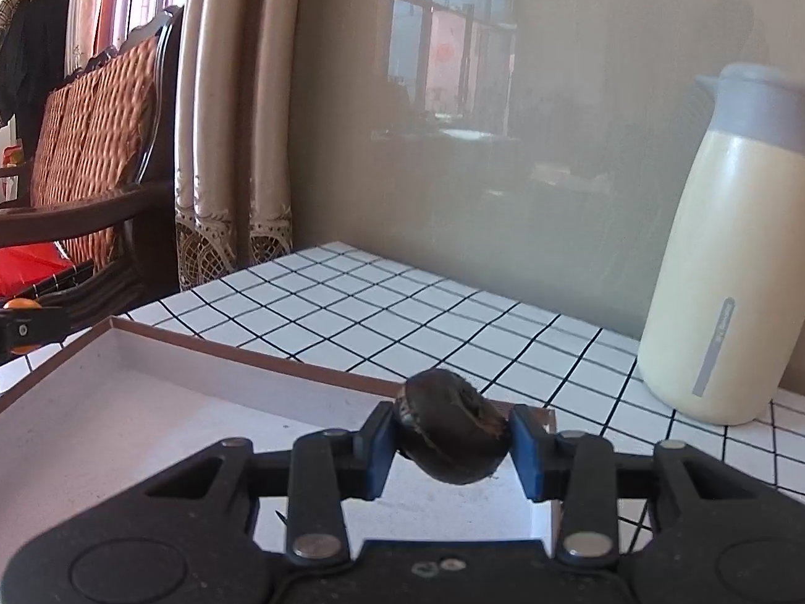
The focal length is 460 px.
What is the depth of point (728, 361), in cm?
29.8
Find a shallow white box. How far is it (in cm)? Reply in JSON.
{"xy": [157, 399], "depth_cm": 27.9}
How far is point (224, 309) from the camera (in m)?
0.425
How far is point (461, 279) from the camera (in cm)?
57.3
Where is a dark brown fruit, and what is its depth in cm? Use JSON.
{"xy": [451, 429], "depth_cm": 12.6}
